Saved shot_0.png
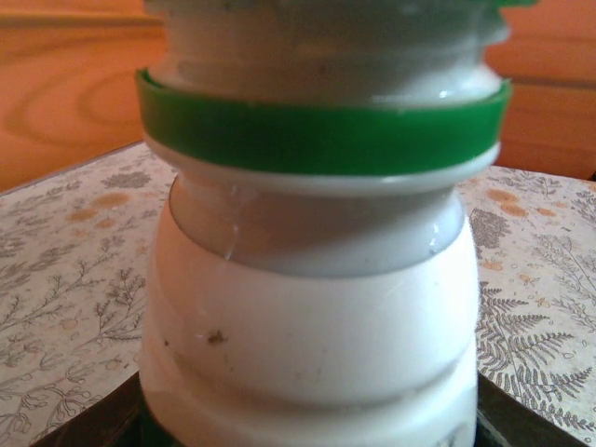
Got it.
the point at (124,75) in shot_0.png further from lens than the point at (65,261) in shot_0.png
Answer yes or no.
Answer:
Yes
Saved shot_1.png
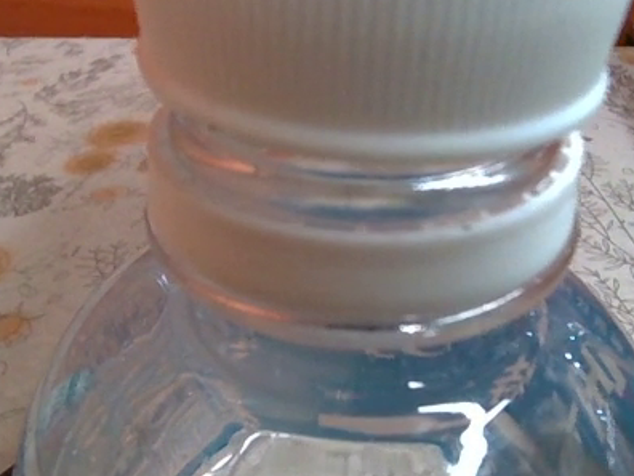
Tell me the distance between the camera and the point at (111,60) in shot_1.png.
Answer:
523mm or so.
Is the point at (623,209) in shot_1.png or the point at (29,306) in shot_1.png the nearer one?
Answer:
The nearer one is the point at (29,306) in shot_1.png.
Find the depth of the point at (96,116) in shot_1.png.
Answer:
423mm.
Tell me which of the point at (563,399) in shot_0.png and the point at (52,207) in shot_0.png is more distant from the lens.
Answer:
The point at (52,207) in shot_0.png sits farther back.
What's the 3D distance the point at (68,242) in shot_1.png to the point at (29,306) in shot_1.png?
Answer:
About 46mm apart.
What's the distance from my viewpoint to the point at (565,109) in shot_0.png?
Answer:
547mm.
